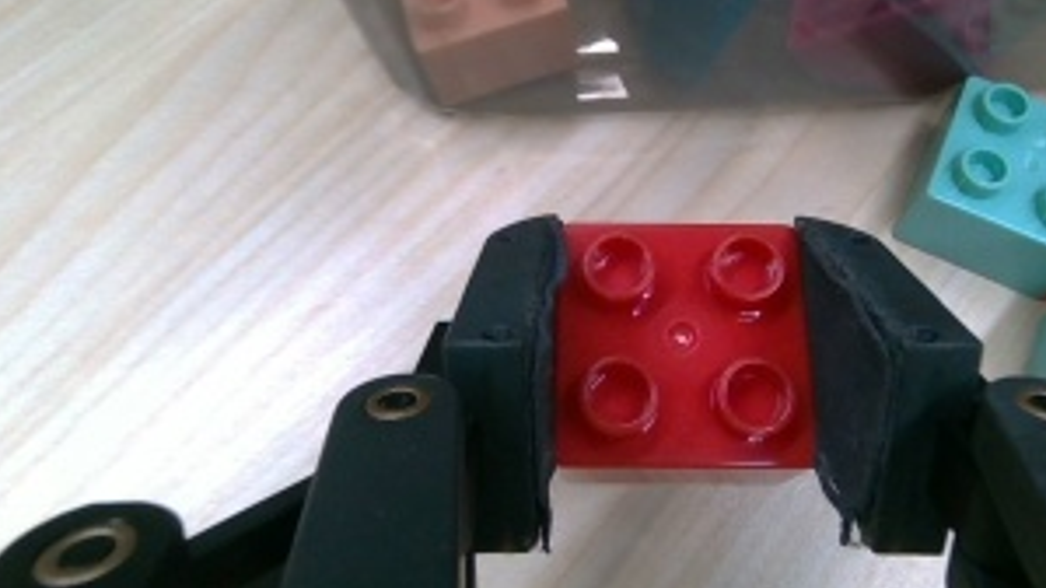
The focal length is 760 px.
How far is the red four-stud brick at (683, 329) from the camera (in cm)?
9.7
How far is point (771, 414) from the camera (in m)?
0.09
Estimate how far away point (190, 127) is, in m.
0.17
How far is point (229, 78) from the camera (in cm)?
17.7
